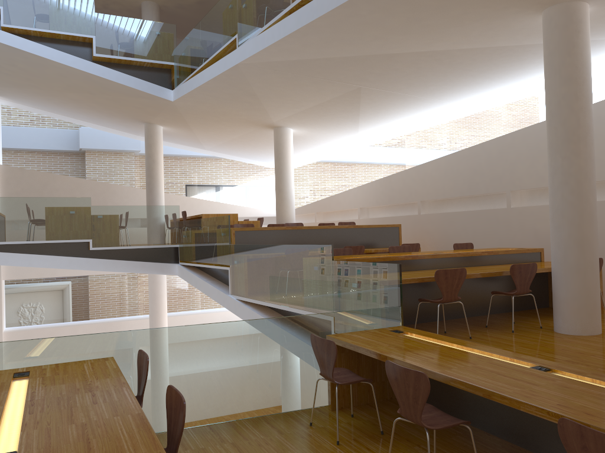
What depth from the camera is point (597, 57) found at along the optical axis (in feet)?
22.2

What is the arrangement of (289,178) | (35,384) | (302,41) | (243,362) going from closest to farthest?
1. (35,384)
2. (243,362)
3. (302,41)
4. (289,178)

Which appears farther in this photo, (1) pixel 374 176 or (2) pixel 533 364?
(1) pixel 374 176

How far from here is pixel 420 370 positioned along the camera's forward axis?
3.18m

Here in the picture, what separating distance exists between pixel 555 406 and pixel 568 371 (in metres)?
0.68

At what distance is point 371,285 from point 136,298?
10.8 metres

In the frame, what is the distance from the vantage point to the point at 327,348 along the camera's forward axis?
3.65 metres

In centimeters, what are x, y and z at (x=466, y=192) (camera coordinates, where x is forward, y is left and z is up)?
(899, -281, 58)

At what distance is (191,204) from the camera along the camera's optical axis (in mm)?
14866

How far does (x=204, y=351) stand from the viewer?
399cm

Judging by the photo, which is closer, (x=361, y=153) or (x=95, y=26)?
(x=95, y=26)

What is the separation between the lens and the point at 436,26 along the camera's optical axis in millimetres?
5852

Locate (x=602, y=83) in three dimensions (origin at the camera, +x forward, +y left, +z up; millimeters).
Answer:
(6872, -3940, 1879)

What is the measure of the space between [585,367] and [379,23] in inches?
158

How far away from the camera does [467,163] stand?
29.4 feet

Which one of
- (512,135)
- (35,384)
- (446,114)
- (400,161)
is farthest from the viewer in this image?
(400,161)

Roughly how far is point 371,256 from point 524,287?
5.35 feet

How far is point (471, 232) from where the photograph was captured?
29.2ft

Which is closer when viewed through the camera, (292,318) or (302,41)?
(292,318)

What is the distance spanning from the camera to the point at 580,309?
16.6 feet

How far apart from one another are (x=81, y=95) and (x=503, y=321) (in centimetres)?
953

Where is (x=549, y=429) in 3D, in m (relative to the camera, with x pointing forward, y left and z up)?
(3.22, -1.52, -1.25)

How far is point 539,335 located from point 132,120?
10.6m
